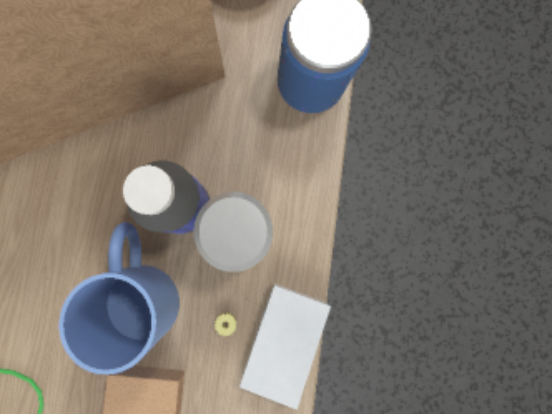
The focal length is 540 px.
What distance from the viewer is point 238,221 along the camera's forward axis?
362mm

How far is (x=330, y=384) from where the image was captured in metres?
1.267

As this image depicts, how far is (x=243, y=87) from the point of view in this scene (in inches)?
19.78

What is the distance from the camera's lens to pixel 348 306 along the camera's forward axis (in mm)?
1278

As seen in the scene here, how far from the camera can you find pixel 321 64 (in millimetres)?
370

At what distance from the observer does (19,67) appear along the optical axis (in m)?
0.321
